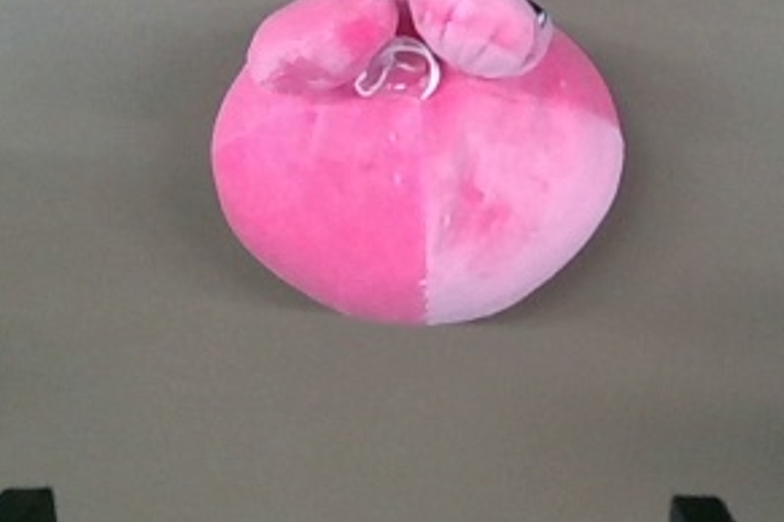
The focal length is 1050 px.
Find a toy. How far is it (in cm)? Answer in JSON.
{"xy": [416, 154], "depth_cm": 41.8}
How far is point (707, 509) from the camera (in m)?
0.135
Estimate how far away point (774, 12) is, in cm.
54.7
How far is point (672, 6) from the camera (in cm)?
54.7
